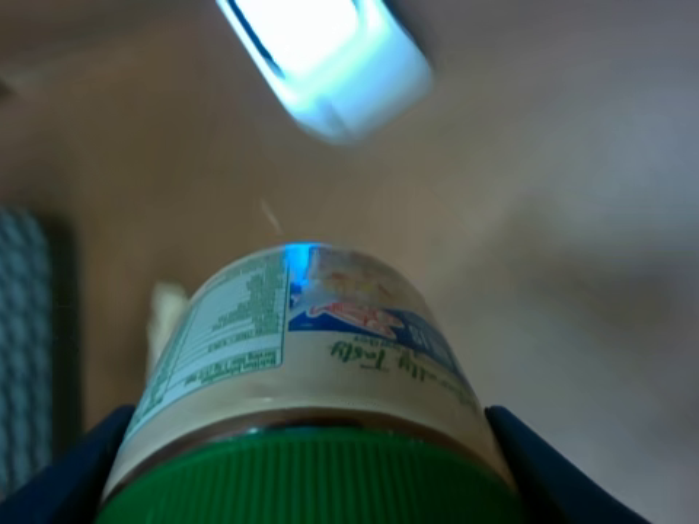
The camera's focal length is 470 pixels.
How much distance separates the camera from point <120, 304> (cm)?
roughly 50.1 cm
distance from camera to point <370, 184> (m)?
roughly 0.338 m
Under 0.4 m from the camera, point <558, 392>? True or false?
true
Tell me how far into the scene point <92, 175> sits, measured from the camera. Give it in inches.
roughly 20.5 in
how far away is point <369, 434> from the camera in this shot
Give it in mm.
roughly 65 mm
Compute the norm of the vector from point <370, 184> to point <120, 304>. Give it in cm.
roughly 32.7 cm
